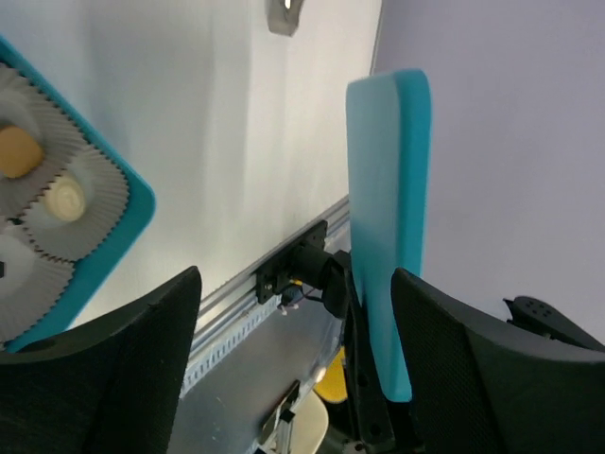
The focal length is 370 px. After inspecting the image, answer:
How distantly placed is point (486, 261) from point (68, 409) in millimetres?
829

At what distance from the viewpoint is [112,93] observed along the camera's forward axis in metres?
0.266

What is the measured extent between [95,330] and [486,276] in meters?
0.831

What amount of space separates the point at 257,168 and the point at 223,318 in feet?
0.682

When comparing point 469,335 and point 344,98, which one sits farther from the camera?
point 344,98

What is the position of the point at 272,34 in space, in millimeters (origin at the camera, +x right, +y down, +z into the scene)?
(-33, -207, 392)

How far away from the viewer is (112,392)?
0.249ft

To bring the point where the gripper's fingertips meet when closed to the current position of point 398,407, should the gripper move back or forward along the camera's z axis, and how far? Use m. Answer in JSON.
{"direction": "forward", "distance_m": 0.111}

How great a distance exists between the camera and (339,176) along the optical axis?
687mm

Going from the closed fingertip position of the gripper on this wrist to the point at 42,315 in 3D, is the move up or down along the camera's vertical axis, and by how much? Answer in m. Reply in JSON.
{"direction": "down", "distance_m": 0.039}

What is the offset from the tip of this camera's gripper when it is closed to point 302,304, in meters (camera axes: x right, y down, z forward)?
(0.000, 0.132, 0.594)

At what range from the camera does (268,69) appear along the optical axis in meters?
0.407

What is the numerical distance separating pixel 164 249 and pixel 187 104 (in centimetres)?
14.0

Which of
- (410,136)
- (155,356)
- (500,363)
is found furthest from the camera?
(410,136)

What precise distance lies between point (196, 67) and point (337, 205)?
446 millimetres

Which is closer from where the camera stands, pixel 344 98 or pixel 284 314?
pixel 344 98

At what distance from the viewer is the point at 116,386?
0.254 ft

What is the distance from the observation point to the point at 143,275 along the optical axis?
13.92 inches

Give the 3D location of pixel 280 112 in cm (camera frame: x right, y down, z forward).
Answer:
(-2.8, -14.3, 45.3)

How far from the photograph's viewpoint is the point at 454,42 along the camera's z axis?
25.38 inches

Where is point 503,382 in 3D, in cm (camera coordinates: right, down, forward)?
(3.6, 2.8, 6.6)

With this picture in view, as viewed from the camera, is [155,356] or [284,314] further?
[284,314]

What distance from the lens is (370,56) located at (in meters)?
0.621

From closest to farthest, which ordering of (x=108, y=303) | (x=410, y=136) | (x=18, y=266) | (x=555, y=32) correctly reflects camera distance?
(x=410, y=136) < (x=18, y=266) < (x=108, y=303) < (x=555, y=32)

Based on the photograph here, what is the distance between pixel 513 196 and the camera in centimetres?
69.4

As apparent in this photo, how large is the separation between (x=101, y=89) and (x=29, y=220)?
10.3 centimetres

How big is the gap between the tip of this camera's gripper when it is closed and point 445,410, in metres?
0.075
